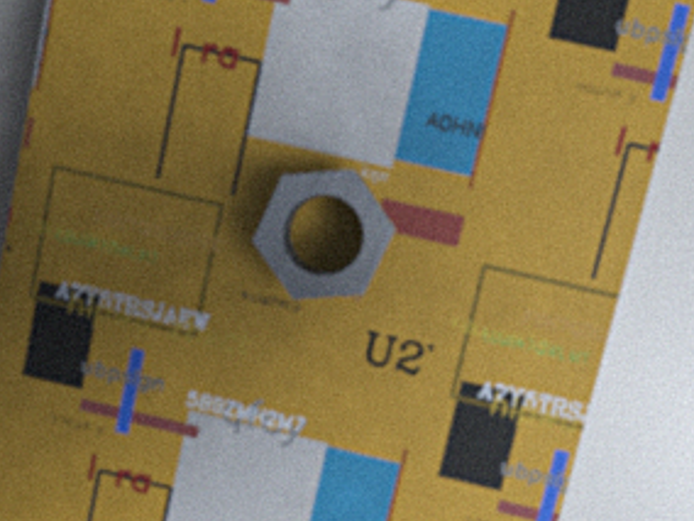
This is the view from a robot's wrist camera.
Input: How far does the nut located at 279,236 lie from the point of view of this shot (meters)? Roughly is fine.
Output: 0.19 meters.
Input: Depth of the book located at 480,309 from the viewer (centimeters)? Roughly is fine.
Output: 20 centimeters.
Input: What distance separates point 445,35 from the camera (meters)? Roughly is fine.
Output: 0.20 meters.
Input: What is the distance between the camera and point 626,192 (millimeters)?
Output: 201 millimeters.
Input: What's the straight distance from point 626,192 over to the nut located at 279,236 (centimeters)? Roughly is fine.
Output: 7 centimeters.
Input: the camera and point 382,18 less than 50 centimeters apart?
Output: Yes.
